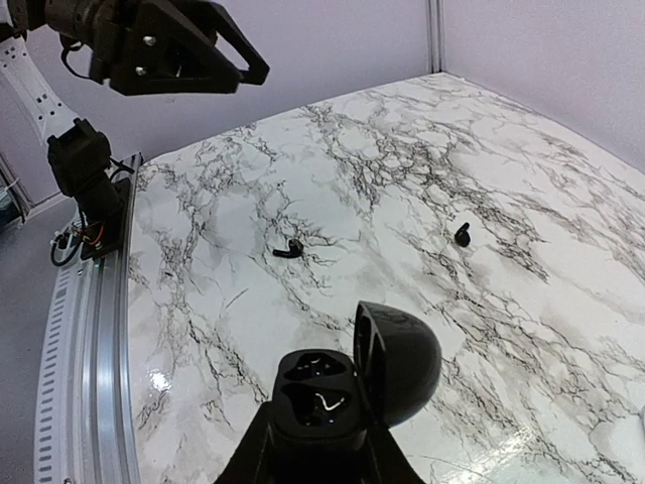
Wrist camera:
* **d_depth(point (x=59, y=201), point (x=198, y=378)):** 31.5 centimeters
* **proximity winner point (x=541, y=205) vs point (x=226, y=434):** Point (x=226, y=434)
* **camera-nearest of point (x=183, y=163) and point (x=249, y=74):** Point (x=249, y=74)
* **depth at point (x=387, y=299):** 29.2 centimeters
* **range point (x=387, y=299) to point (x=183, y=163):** 43.4 centimeters
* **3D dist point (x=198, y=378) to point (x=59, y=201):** 56.2 centimeters
